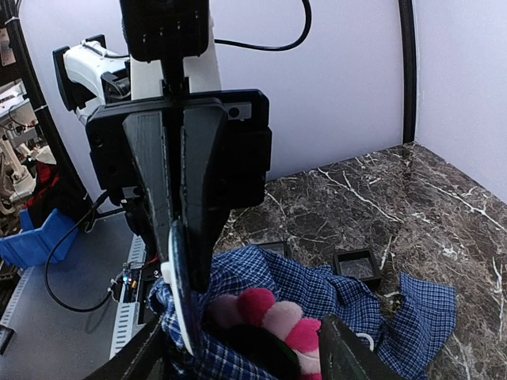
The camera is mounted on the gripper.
The garment located at x=409, y=340, left of the hand or right of it? Answer in a sentence. Answer: For alignment with the garment located at x=409, y=340, the direction of travel is right.
how much further forward from fingertips to the garment located at x=409, y=340
Report lengths in millimeters. A rough figure will do. Answer in a sentence. Answer: The fingertips would come level with the garment located at x=409, y=340 after a forward move of 95 mm.
Should the gripper go up or down in the onboard camera view so it's aimed squarely at the garment located at x=409, y=340? Answer in a sentence. Answer: In my own camera frame, to point at the garment located at x=409, y=340 I have to go down.
